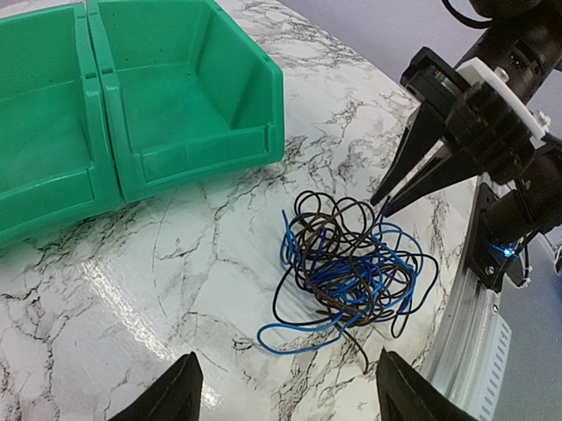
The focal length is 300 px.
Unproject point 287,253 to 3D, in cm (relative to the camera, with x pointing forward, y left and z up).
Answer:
(21.2, -0.1, -2.7)

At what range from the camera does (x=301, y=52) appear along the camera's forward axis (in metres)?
0.39

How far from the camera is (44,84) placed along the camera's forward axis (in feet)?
0.62

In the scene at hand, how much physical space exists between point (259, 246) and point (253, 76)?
12.5cm

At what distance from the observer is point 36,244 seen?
0.14 m

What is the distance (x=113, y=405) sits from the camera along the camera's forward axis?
0.396 feet

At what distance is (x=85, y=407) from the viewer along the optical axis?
0.371ft

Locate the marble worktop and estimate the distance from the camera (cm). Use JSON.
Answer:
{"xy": [176, 263], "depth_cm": 17.8}

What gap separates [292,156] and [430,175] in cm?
13.2

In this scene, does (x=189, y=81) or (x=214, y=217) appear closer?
(x=214, y=217)

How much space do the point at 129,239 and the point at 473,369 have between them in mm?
319

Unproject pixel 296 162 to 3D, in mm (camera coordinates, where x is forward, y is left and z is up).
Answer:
(263, -9, 48)

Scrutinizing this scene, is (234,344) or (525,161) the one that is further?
(234,344)

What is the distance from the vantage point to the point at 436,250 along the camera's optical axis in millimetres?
279

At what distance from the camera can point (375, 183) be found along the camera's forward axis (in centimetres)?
29.0

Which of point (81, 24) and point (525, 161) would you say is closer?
point (525, 161)

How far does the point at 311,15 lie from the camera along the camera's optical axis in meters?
0.52

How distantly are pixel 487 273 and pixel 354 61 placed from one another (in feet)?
1.25
